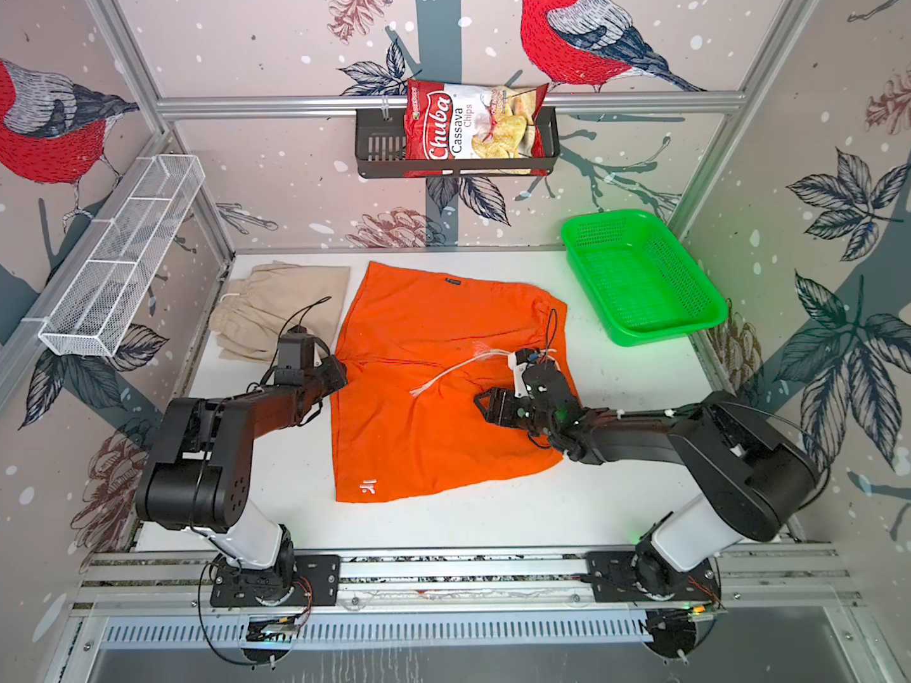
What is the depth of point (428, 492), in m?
0.834
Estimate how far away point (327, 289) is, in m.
1.102
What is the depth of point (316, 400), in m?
0.841
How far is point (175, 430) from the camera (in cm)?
48.9
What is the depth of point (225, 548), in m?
0.549
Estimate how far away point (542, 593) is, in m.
0.735
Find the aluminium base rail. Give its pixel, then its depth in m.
(513, 595), 0.733 m
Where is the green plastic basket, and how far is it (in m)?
(623, 263), 1.201 m
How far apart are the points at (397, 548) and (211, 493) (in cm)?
44.4
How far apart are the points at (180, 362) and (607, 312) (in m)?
0.974
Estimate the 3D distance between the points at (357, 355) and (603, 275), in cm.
64.2
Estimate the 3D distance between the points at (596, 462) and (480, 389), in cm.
31.7
